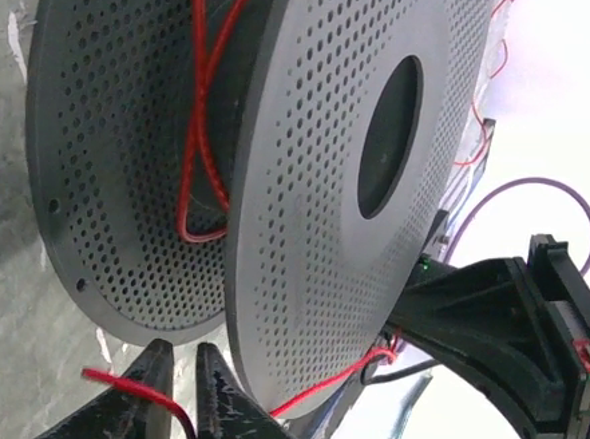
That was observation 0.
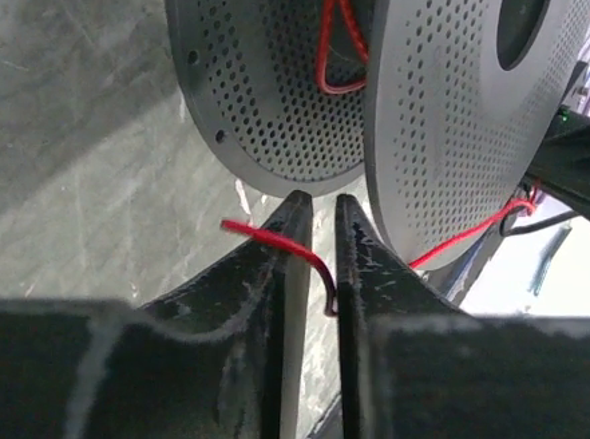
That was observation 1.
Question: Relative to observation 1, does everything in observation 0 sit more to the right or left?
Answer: left

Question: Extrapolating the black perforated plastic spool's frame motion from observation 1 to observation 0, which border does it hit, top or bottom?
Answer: bottom

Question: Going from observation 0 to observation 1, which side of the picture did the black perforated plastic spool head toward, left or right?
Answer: right

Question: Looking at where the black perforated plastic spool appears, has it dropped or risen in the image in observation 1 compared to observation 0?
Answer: risen

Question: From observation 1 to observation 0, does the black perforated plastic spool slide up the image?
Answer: no

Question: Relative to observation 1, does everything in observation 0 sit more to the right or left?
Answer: left

